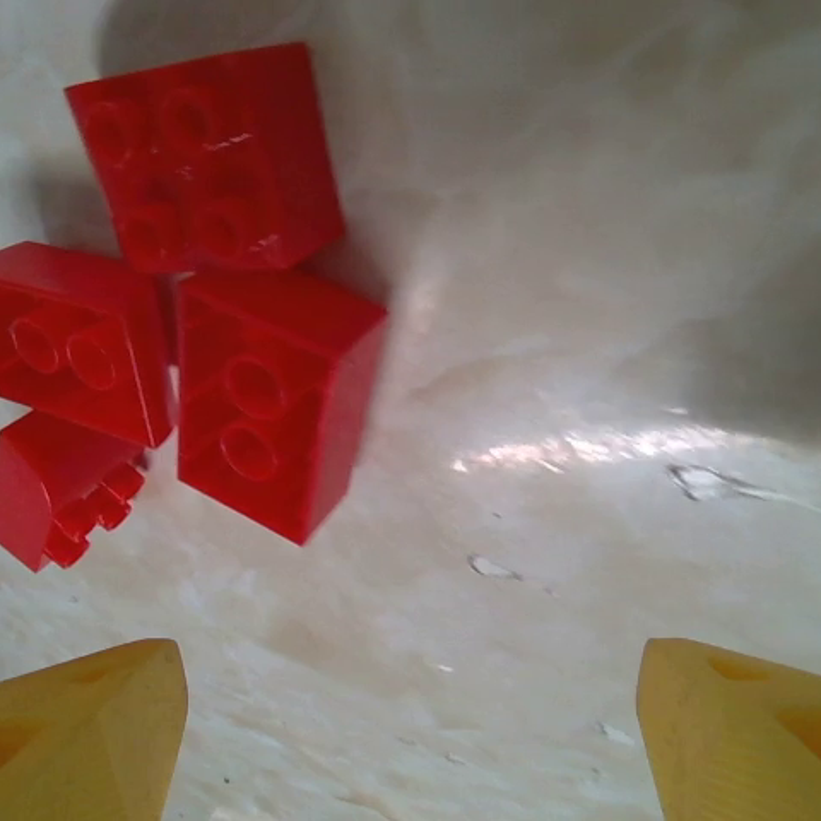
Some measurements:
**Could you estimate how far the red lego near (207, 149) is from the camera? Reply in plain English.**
The z-distance from the camera to the red lego near (207, 149) is 0.100 m.

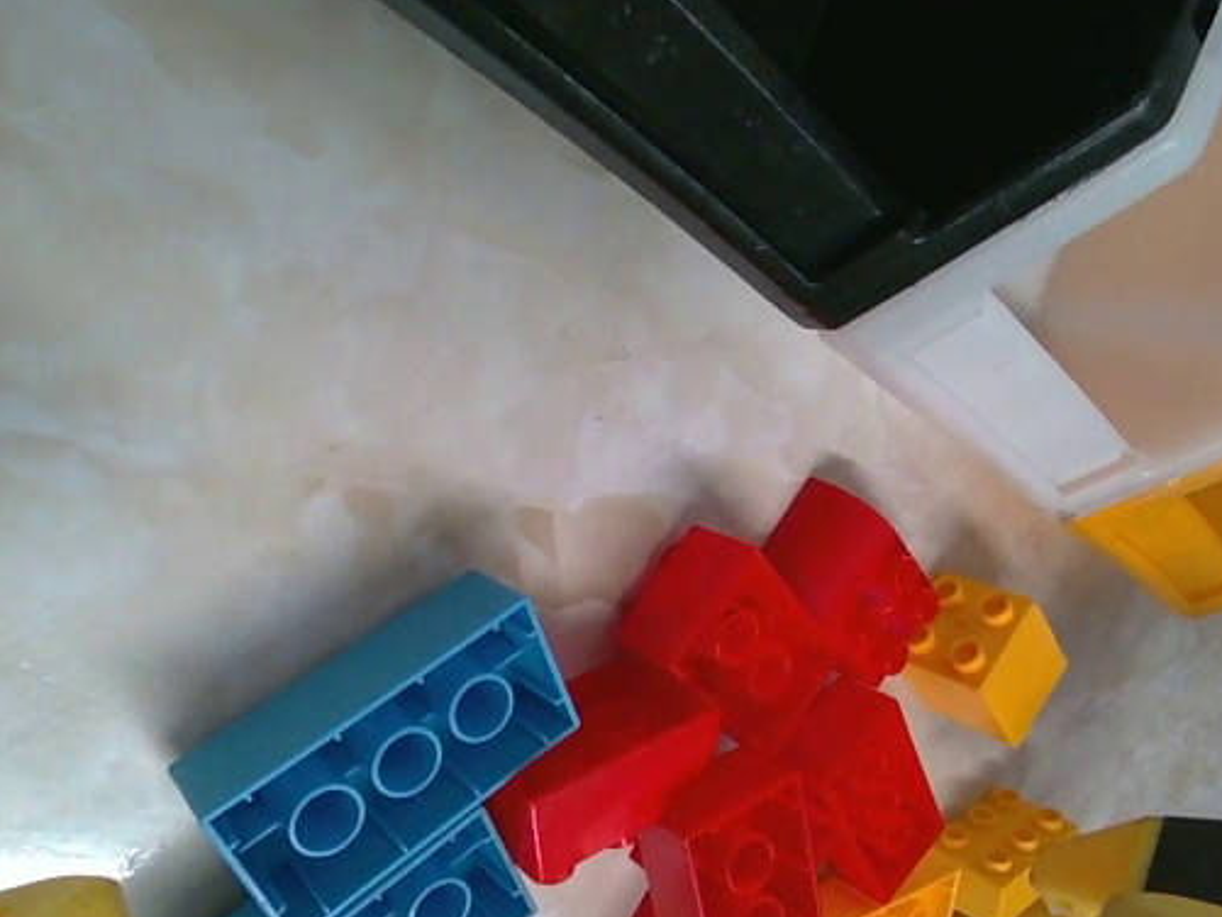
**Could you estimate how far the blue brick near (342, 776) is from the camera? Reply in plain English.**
The z-distance from the camera to the blue brick near (342, 776) is 0.160 m.

